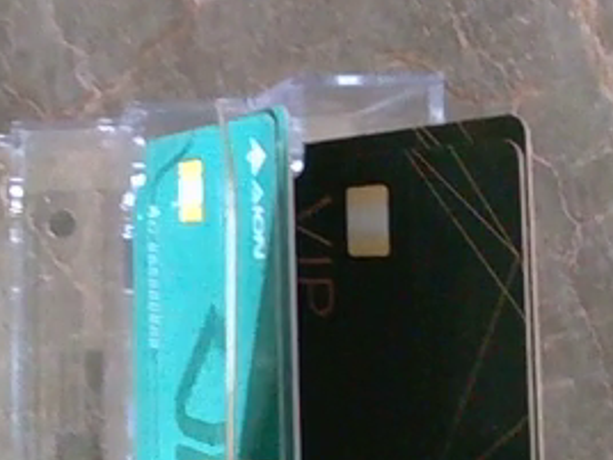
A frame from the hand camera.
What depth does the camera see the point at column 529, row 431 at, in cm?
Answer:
I'd estimate 12.3 centimeters.
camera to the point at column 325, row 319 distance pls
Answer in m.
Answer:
It's roughly 0.147 meters from the lens.
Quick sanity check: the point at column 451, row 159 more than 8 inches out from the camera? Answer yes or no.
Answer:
No.
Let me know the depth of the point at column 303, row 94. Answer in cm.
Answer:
Looks like 23.1 centimeters.
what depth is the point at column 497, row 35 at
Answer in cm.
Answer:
The depth is 24.0 centimeters.
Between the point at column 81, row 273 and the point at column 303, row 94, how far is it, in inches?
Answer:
2.9 inches or so.
